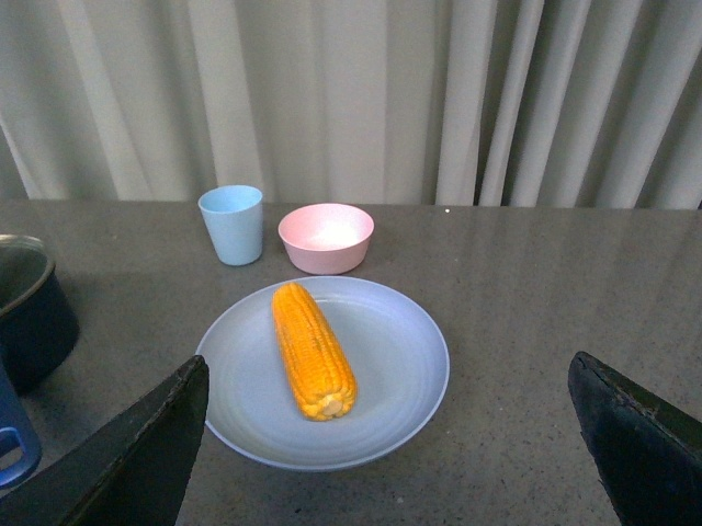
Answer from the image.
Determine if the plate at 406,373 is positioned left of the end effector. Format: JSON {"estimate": false}
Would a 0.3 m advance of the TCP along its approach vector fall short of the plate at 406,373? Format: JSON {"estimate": false}
